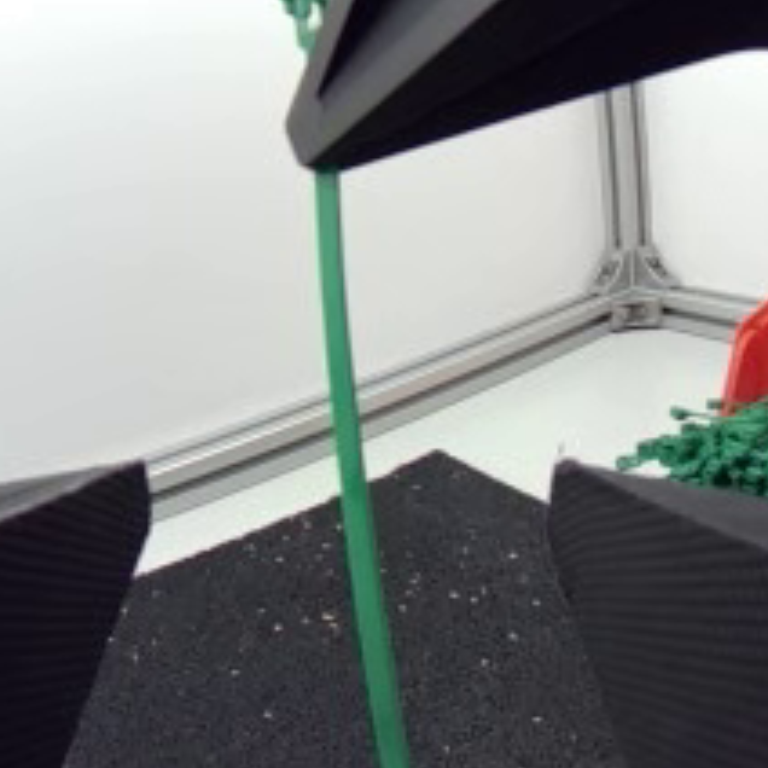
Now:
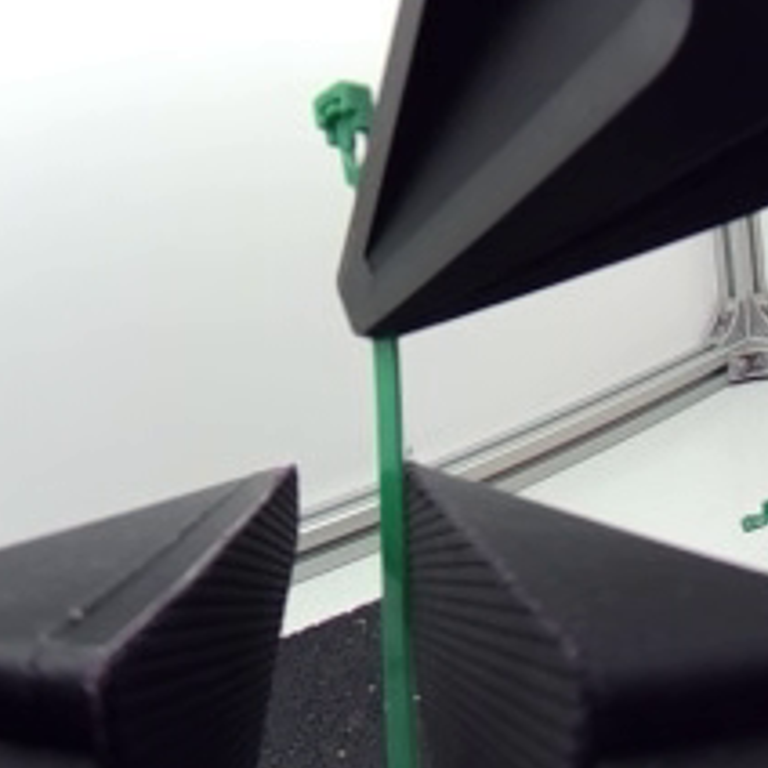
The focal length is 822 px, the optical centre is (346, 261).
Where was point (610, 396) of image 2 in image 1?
[494, 337]
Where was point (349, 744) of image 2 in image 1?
[242, 663]
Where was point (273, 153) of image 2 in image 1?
[175, 89]
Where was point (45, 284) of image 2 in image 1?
out of view
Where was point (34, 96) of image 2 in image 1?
out of view
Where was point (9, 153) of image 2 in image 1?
out of view
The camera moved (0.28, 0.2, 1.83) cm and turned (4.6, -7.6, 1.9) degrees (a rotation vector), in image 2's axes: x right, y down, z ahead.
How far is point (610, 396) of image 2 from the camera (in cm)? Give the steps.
Match in image 1: (494, 337)
Lens distortion: too large to triangulate
Estimated depth ~ 73.0 cm
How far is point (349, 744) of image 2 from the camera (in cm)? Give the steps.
Match in image 1: (242, 663)
Lens distortion: too large to triangulate
Estimated depth ~ 36.1 cm
